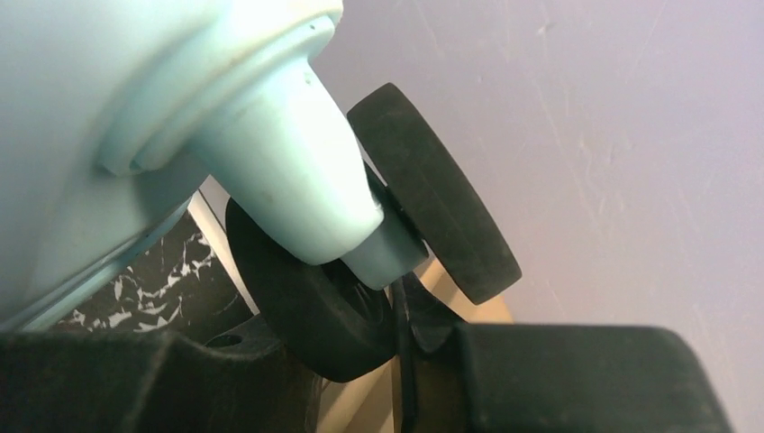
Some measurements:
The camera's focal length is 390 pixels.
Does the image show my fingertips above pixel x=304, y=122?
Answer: no
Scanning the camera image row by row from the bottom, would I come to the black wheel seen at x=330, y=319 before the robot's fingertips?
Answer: yes
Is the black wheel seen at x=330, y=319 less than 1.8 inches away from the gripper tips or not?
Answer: no
